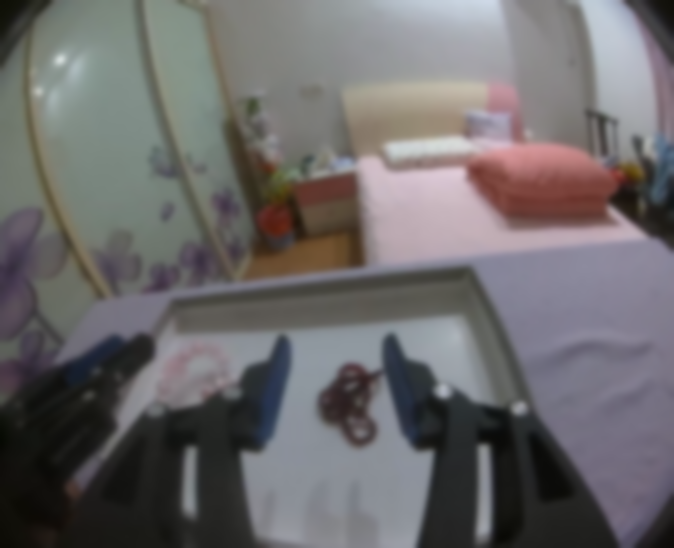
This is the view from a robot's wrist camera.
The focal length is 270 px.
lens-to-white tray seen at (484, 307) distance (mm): 185
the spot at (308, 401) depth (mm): 174
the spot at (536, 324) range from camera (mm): 176
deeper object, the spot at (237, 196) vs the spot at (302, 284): spot at (237, 196)
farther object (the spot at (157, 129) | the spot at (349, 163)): spot at (349, 163)
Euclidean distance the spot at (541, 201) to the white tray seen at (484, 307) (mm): 968
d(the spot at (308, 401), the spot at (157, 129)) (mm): 1461
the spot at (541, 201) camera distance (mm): 787
